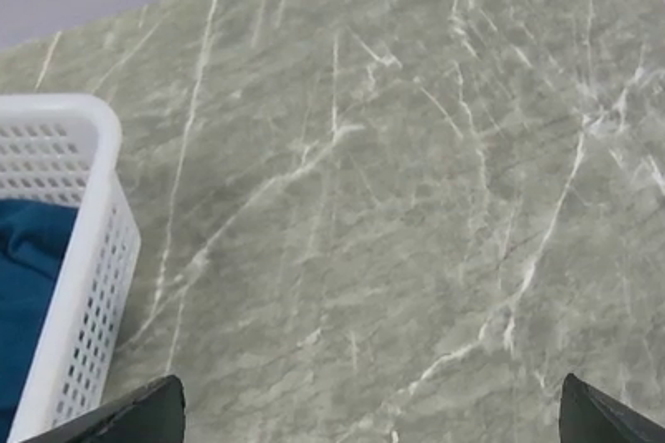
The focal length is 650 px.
- Relative to the gripper, is the basket located at 43,148 positioned on the left or the right in this image?
- left
- Will the fingertips go beyond the basket located at 43,148 if the gripper is pushed forward 0.6m? Write 1 for yes and 0 for no.
- 1
